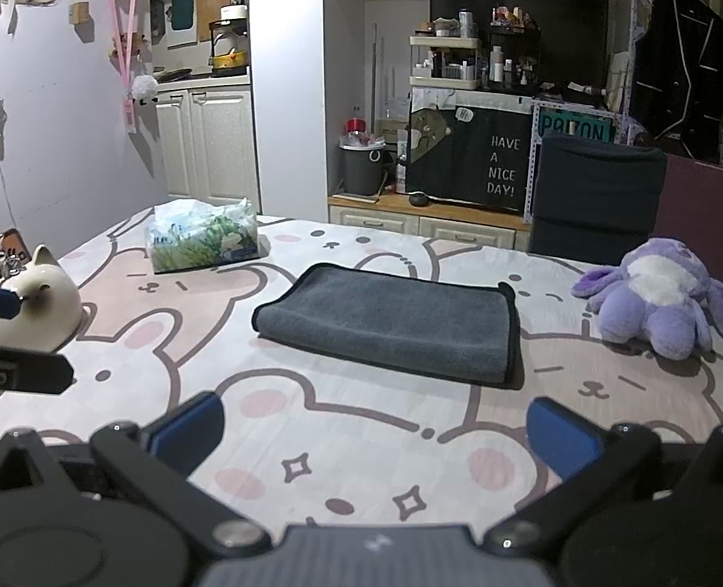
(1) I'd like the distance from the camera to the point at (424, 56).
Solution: 2174 millimeters.
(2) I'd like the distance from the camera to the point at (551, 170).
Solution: 1214 millimeters.
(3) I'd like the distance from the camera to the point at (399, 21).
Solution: 2330 millimeters.
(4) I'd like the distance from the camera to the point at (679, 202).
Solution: 1606 millimeters.
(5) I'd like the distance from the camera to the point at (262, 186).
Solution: 2648 millimeters.
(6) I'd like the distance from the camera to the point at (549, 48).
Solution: 2090 millimeters.
